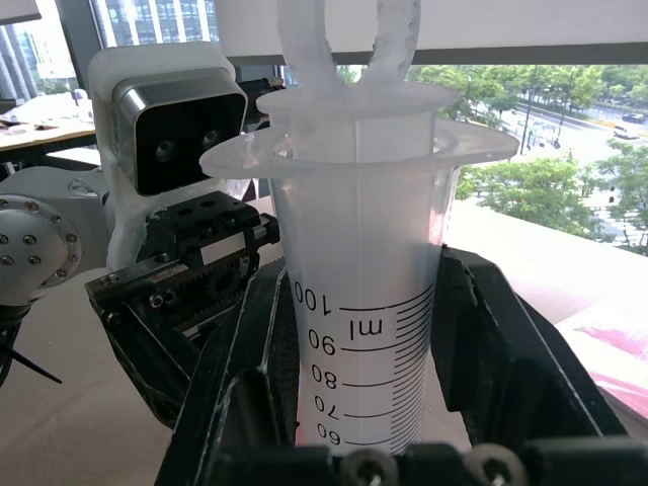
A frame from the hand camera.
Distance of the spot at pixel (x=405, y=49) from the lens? 6.8 cm.
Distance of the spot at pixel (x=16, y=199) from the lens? 19.4 cm.
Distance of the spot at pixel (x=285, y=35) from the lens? 6.7 cm.
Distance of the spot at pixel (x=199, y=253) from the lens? 14.4 cm.
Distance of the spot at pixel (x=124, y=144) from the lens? 12.9 cm.
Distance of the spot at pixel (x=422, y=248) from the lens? 7.4 cm.
